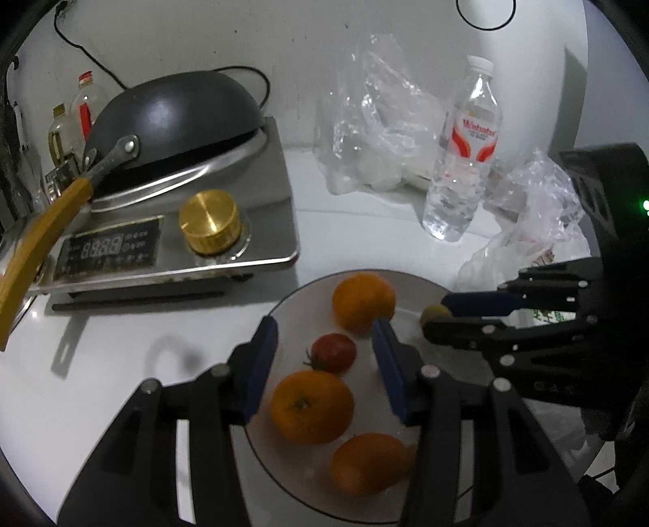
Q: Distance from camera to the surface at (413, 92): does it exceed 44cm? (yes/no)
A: No.
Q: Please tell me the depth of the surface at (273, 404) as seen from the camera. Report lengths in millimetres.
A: 110mm.
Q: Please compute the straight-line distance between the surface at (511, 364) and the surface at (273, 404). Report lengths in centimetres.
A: 11.6cm.
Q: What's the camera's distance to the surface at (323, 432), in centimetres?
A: 10.1cm.
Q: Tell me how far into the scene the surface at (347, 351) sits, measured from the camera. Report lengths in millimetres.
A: 148mm.
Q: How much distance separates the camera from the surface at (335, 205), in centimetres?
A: 32.9cm.
